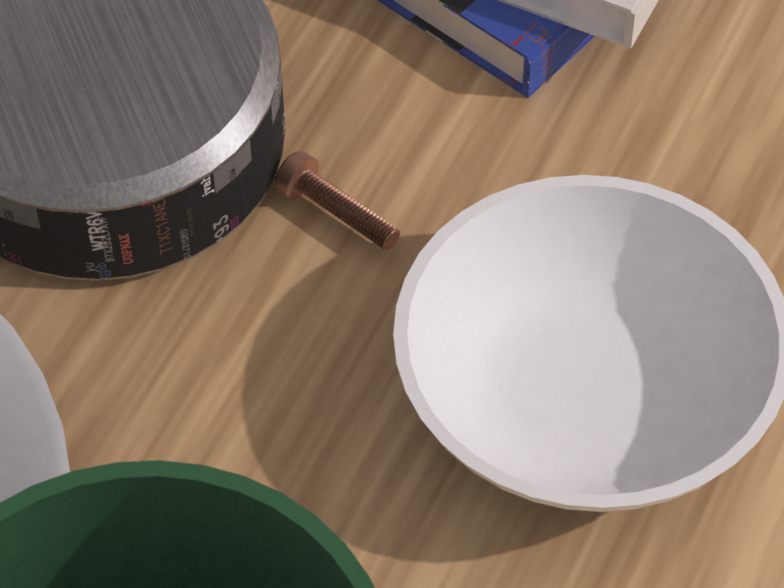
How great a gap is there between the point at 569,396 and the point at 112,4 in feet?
0.46

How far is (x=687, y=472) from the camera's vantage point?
0.49m

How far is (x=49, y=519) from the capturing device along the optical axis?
0.38 metres

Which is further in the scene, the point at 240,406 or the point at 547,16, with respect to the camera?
the point at 547,16

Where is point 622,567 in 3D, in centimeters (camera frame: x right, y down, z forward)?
(4.9, 5.8, 49.1)

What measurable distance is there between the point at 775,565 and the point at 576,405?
5.6 centimetres

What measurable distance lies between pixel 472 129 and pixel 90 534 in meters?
0.20

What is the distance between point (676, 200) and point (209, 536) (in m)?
0.17

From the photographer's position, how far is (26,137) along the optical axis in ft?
1.69

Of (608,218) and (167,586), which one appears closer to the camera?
(167,586)

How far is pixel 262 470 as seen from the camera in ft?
1.66

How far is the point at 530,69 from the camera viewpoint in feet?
1.82

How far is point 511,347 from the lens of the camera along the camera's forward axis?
0.52 meters

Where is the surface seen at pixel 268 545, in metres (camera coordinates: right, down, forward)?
(-0.020, 0.042, 0.383)

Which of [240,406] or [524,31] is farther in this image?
[524,31]

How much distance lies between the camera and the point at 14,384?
1.623ft

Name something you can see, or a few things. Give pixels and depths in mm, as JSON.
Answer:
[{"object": "bowl", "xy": [592, 342], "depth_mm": 519}]

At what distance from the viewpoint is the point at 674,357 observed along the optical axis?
0.52m
